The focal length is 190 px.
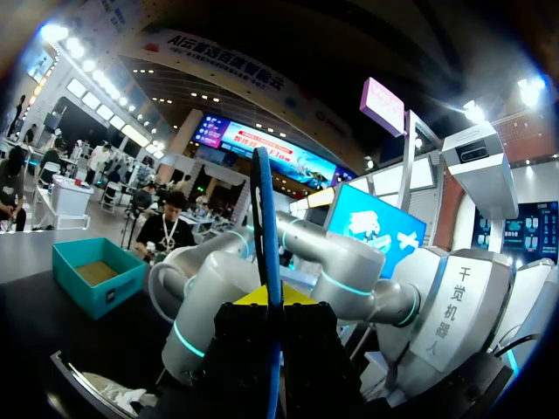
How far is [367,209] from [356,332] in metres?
1.317

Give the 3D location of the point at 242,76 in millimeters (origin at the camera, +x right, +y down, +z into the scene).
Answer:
(-1041, -3994, 4213)

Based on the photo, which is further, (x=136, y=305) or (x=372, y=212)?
(x=372, y=212)

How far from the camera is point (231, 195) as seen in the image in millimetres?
6622

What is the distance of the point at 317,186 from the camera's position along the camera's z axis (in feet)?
21.481

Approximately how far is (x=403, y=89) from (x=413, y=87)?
25.6 cm

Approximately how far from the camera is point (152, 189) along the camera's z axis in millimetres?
2574

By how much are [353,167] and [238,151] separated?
3.999 m

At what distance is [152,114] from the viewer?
532.1cm

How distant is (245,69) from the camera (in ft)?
13.708

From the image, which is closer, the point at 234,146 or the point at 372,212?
the point at 372,212

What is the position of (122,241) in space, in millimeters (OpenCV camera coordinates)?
(-2609, 462, 2263)

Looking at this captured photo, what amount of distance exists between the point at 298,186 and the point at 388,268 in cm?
559.7

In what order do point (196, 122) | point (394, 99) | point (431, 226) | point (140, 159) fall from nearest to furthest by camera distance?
1. point (394, 99)
2. point (431, 226)
3. point (140, 159)
4. point (196, 122)

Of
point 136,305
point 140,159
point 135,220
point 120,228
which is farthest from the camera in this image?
point 140,159

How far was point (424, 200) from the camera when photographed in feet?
7.343

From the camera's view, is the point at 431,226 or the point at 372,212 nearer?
the point at 372,212

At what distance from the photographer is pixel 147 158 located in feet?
17.472

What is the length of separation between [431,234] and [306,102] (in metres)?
4.811

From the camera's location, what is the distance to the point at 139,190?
7.209 ft

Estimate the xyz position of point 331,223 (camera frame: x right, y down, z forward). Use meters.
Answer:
(0.450, 0.085, 1.520)

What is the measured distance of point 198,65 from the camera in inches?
149.20

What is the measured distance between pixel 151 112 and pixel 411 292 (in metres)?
8.399
